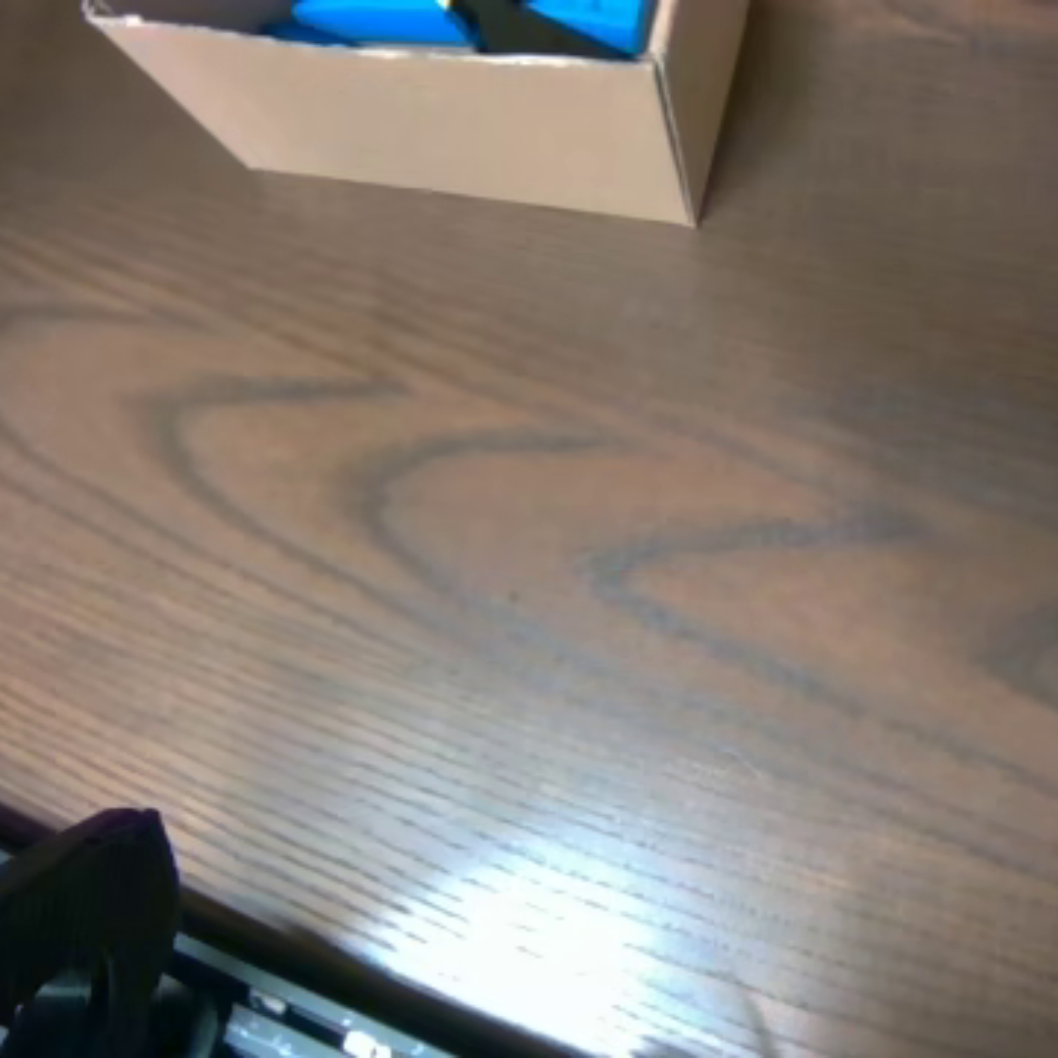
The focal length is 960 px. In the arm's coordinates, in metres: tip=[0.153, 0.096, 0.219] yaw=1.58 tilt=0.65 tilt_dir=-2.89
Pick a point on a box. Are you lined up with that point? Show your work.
Box: at (577, 133)
Going straight down, the gripper lands at: (739, 764)
Gap right in the image ≈ -0.042 m
Gap up in the image ≈ 0.196 m
Image right, in the arm's axes = (cos(yaw), sin(yaw)) = (cos(1.58), sin(1.58)) = (-0.009, 1.000)
Image up, in the arm's axes = (-sin(yaw), cos(yaw)) = (-1.000, -0.009)
Move = gap right × image right + gap up × image up = -0.042 × (-0.009, 1.000) + 0.196 × (-1.000, -0.009) = (-0.196, -0.044) m
Target = tip + move = (0.153, 0.096) + (-0.196, -0.044) = (-0.043, 0.052) m
Distance to move = √((-0.196)² + (-0.044)²) = 0.201 m
Lined up (within 0.02 m)? 0.201 ≥ 0.02, so no
